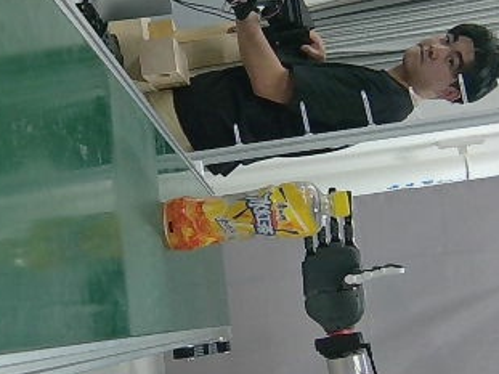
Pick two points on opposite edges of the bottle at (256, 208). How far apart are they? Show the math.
Actual size ≈ 6.0 cm
Opposite edges: (255, 191), (260, 235)
Apparent size = √((260 − 255)² + (235 − 191)²) = 44 px
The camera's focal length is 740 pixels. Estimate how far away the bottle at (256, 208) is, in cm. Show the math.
Distance = focal length × actual size ÷ apparent size = 740 × 6.0 ÷ 44 = 100.9 cm
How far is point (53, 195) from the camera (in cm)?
47.5
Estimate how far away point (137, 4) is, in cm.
161.8
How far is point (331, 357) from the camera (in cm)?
133.8
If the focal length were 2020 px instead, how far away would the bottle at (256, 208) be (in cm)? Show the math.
Distance = focal length × actual size ÷ apparent size = 2020 × 6.0 ÷ 44 = 275.5 cm
